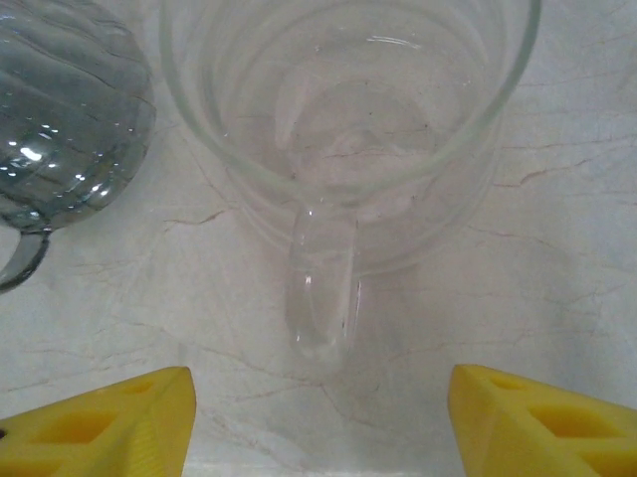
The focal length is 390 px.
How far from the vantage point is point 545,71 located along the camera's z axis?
0.16 metres

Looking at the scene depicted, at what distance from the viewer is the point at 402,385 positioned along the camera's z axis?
0.528 feet

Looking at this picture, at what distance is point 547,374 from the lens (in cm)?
15.2

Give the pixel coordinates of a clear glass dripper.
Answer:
(347, 129)

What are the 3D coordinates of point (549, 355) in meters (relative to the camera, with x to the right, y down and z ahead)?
(0.093, 0.046, 0.153)

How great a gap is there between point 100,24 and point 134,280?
11.3 cm

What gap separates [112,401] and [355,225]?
0.386ft

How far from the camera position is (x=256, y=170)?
0.588 ft

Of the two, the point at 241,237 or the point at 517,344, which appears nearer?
the point at 517,344

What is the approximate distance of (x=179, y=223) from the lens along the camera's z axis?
184mm

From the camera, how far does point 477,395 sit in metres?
0.08

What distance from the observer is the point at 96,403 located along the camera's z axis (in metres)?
0.07

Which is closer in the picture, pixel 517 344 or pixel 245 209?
pixel 517 344

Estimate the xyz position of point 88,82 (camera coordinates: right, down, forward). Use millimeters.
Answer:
(-85, -59, 146)

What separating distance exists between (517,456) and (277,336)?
11.8 centimetres

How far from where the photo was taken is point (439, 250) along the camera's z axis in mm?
163

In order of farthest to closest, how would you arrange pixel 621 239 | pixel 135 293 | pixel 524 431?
pixel 135 293 > pixel 621 239 > pixel 524 431

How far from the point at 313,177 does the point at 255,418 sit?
109mm
